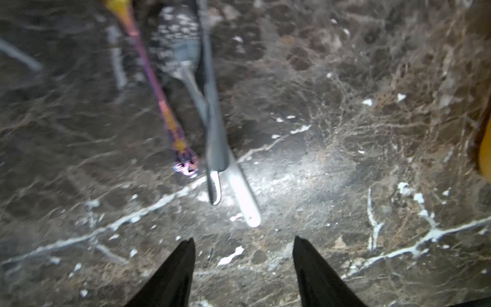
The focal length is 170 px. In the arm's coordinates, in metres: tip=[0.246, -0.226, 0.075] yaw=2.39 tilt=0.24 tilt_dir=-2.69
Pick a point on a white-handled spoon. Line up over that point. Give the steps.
White-handled spoon: at (243, 191)
Going straight down, the gripper lands at: (235, 193)
Offset right in the image: about 0.007 m
Offset up in the image: about 0.001 m
Image right, in the arm's axes = (cos(yaw), sin(yaw)) = (cos(2.39), sin(2.39)) = (-0.731, 0.683)
Image up, in the arm's axes = (-sin(yaw), cos(yaw)) = (-0.683, -0.731)
Move = offset right * image right + offset up * image up = 0.007 * (-0.731, 0.683) + 0.001 * (-0.683, -0.731) = (-0.006, 0.004) m
New position = tip + move = (0.246, -0.226) + (-0.006, 0.004) = (0.240, -0.222) m
Length of the move = sqrt((-0.006)^2 + 0.004^2) = 0.007 m
Lined up to begin with (within 0.02 m)? 0.007 < 0.02, so yes
